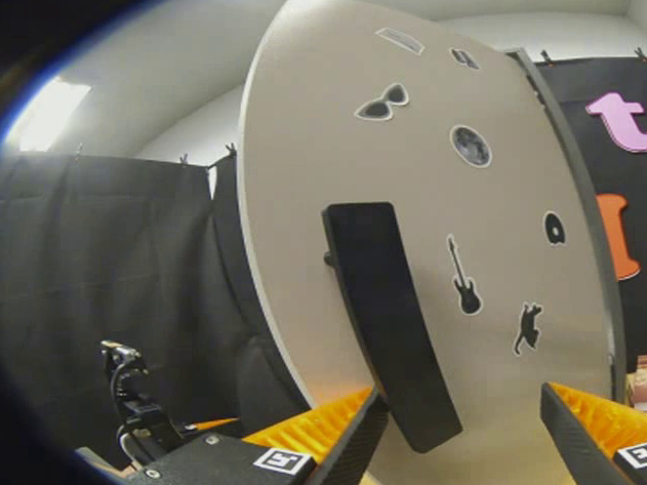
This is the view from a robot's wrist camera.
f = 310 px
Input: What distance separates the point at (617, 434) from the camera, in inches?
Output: 1.8
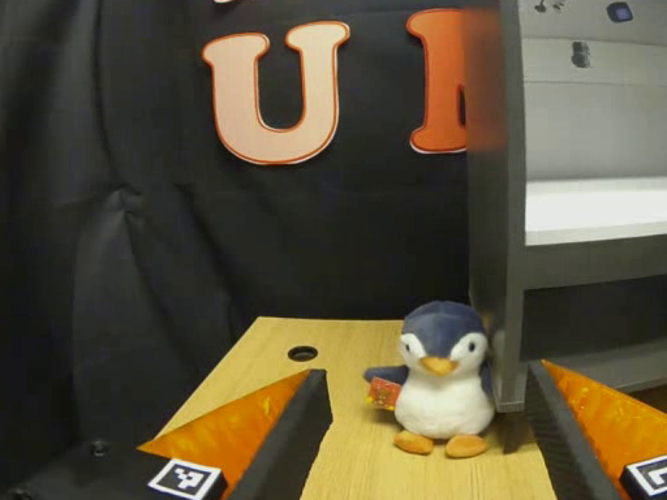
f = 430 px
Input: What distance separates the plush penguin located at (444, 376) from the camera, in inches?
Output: 17.9
